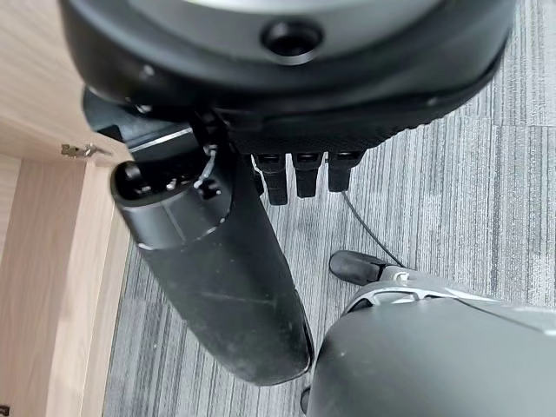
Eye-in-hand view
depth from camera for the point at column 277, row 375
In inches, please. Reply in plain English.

The point at column 277, row 375 lies at roughly 3.7 in from the camera.

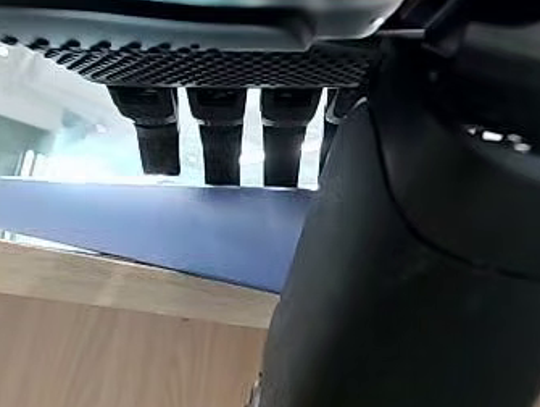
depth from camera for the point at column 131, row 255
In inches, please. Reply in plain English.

The point at column 131, row 255 lies at roughly 6.9 in from the camera.

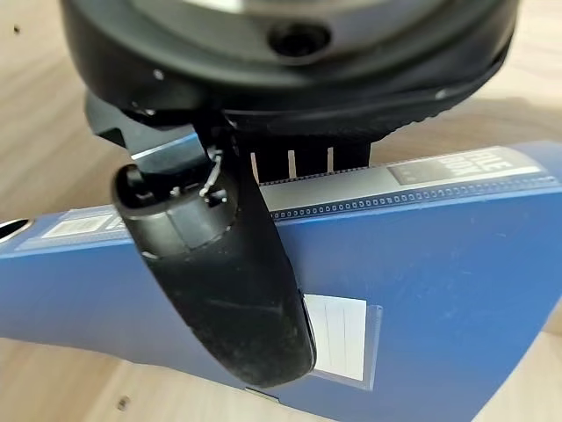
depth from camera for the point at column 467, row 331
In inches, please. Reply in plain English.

The point at column 467, row 331 lies at roughly 4.0 in from the camera.

